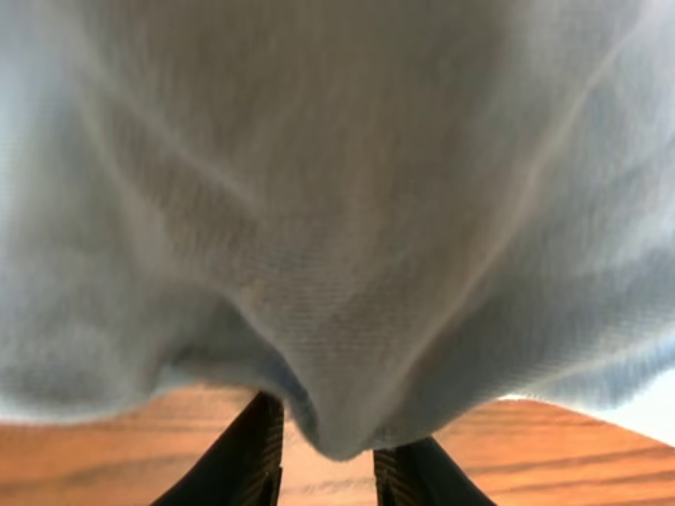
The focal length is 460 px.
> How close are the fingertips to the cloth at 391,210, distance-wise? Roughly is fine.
approximately 5 centimeters
